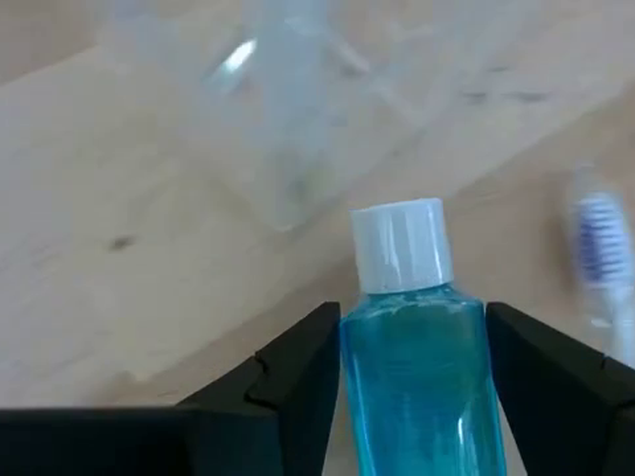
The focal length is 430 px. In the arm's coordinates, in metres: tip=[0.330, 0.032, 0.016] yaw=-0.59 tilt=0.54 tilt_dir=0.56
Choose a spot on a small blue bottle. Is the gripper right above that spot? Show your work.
Small blue bottle: at (409, 364)
Where the gripper would land: (412, 317)
Offset right in the image ≈ -0.006 m
Offset up in the image ≈ -0.010 m
Image right, in the arm's axes = (cos(yaw), sin(yaw)) = (cos(-0.59), sin(-0.59)) = (0.831, -0.556)
Image up, in the arm's axes = (-sin(yaw), cos(yaw)) = (0.556, 0.831)
Move = offset right × image right + offset up × image up = -0.006 × (0.831, -0.556) + (-0.010) × (0.556, 0.831) = (-0.011, -0.005) m
Target = tip + move = (0.330, 0.032) + (-0.011, -0.005) = (0.319, 0.027) m
Length of the move = √((-0.011)² + (-0.005)²) = 0.012 m
Lined up (within 0.02 m)? 0.012 < 0.02, so yes
